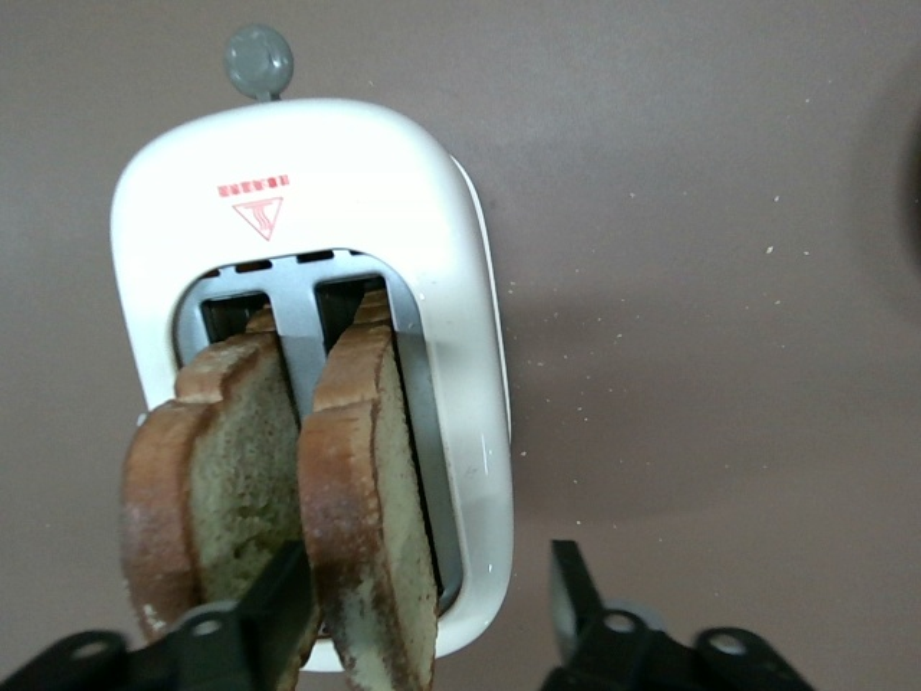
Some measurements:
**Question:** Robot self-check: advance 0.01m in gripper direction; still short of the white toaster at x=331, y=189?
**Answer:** Yes

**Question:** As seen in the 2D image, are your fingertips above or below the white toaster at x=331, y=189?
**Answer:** Below

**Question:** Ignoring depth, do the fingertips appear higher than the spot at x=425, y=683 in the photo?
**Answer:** Yes

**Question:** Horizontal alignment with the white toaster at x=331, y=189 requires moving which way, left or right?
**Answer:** left

